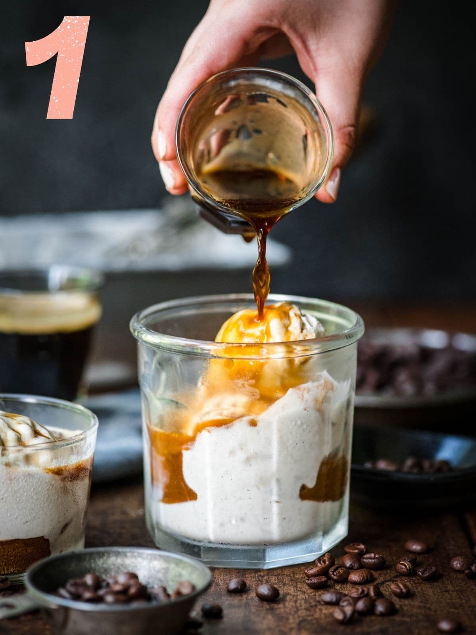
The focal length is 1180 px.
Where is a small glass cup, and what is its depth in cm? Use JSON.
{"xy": [245, 433], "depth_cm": 44.9}
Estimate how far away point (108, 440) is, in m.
0.584
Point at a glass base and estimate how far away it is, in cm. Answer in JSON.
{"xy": [253, 552], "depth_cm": 46.1}
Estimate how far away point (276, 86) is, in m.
0.498
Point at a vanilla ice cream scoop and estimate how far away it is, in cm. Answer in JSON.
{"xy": [269, 325], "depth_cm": 47.4}
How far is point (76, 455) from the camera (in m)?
0.449
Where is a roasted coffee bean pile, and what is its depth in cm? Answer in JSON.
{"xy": [119, 590], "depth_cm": 40.1}
